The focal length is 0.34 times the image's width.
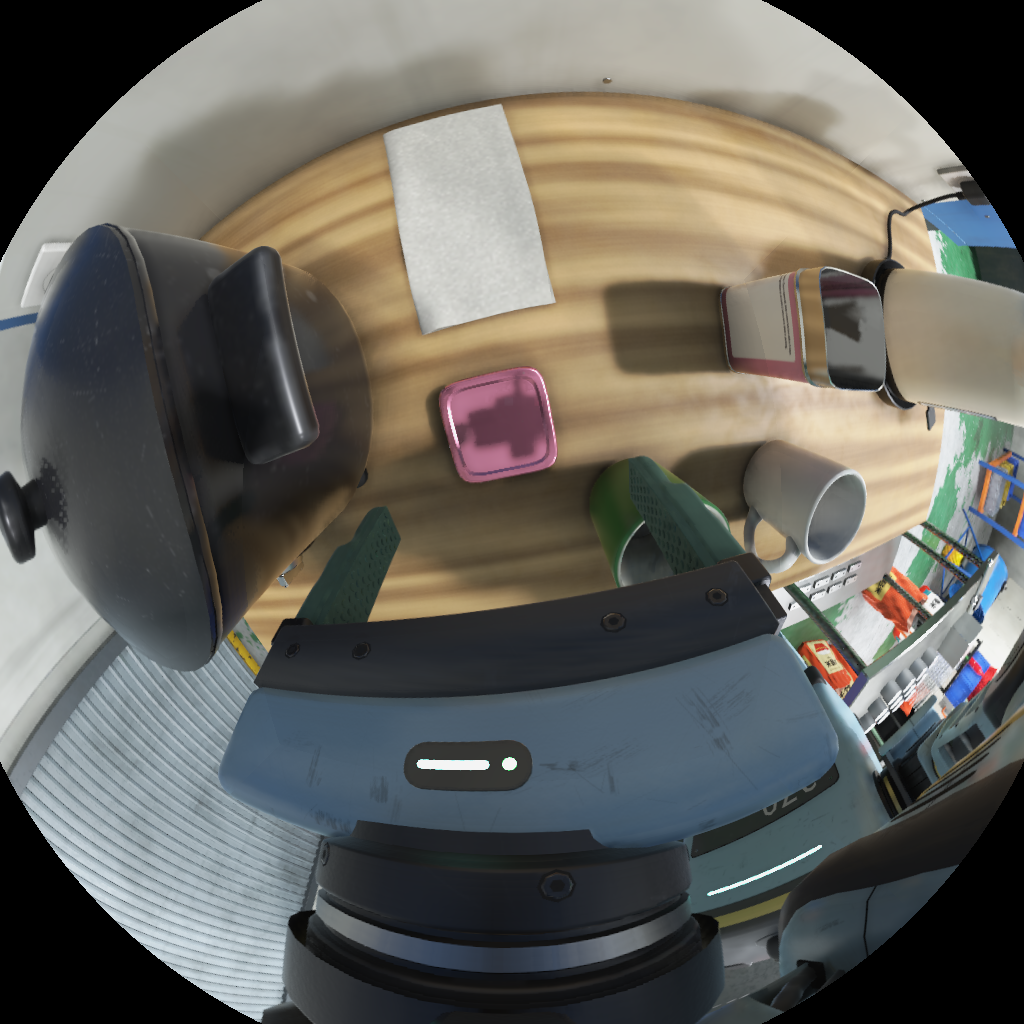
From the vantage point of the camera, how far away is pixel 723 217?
0.170 m

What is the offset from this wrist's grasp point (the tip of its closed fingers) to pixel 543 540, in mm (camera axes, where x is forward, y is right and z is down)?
(140, 29, 29)

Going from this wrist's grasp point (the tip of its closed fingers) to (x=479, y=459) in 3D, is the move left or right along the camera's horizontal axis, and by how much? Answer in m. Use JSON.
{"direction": "left", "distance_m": 0.021}

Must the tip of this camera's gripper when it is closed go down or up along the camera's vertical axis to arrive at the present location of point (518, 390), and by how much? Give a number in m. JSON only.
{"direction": "up", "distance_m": 0.078}

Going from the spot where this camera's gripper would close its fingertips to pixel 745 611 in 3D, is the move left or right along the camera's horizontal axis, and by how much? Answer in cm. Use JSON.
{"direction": "right", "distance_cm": 4.4}

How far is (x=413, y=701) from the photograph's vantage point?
0.166ft

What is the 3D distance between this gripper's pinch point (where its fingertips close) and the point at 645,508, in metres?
0.060

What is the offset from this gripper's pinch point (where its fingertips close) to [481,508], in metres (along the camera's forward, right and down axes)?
(0.129, -0.023, 0.002)

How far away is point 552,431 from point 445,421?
0.076 meters

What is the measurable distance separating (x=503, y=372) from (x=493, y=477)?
3.01 inches

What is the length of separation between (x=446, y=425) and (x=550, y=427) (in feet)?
0.241

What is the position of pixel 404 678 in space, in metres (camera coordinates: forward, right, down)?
(0.055, -0.020, 0.030)

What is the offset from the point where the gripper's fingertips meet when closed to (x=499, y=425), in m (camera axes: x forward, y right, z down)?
(0.083, -0.007, -0.056)

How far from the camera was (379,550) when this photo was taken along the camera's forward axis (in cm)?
13.8

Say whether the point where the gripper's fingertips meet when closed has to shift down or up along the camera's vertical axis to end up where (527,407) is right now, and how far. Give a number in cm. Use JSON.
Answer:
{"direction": "up", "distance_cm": 6.7}

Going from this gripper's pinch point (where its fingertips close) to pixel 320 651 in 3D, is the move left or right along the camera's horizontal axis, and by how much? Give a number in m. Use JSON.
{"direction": "left", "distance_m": 0.040}

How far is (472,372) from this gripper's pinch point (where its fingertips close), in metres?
0.131

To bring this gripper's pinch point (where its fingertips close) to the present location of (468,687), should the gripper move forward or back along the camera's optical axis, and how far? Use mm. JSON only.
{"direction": "back", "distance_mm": 101}

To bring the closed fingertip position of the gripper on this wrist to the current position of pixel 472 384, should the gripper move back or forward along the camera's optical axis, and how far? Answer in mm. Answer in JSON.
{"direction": "forward", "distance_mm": 71}

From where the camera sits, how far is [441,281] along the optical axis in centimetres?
20.6
